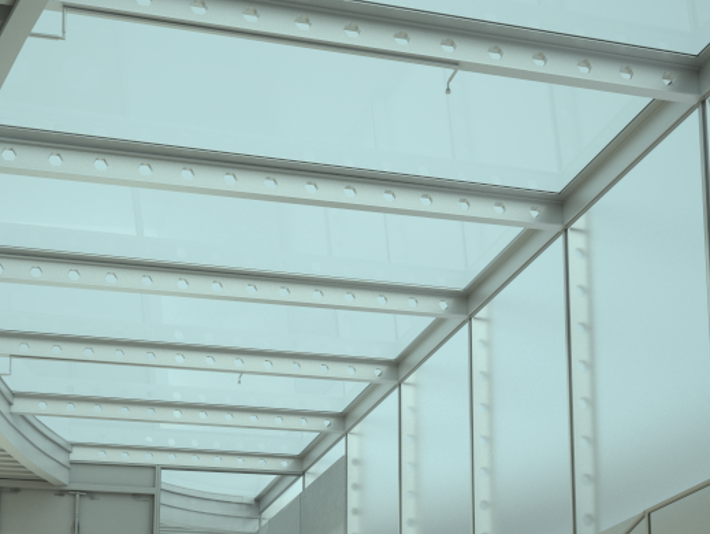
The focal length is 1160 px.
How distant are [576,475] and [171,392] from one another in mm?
5700

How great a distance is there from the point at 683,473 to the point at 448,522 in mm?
3620

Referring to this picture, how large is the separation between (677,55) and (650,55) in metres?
0.17

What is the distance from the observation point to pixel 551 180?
30.9ft

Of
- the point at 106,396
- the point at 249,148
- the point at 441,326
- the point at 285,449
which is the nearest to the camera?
the point at 249,148

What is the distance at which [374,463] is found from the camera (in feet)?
42.2

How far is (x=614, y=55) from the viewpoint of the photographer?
8.06 metres

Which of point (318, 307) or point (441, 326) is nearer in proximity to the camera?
point (318, 307)

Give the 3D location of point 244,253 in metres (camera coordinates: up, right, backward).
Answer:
(0.09, -0.92, -10.15)

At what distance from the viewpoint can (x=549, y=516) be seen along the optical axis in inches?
350

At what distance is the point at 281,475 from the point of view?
50.1 feet

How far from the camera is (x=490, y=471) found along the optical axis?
10034 mm

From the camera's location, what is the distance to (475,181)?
9354mm

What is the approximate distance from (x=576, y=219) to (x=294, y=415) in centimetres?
532

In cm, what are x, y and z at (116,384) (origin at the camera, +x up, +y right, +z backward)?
(-119, -255, -1269)

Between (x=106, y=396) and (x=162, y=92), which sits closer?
(x=162, y=92)

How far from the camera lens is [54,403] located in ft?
42.3

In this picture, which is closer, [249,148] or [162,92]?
[162,92]

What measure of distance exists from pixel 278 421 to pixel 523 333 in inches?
192

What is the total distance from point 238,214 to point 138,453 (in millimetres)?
6094

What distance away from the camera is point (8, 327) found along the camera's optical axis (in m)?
11.2

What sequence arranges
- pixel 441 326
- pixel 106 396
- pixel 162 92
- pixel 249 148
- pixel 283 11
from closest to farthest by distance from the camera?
1. pixel 283 11
2. pixel 162 92
3. pixel 249 148
4. pixel 441 326
5. pixel 106 396

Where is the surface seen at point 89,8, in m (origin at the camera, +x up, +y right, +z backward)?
(1.30, -1.42, -6.93)
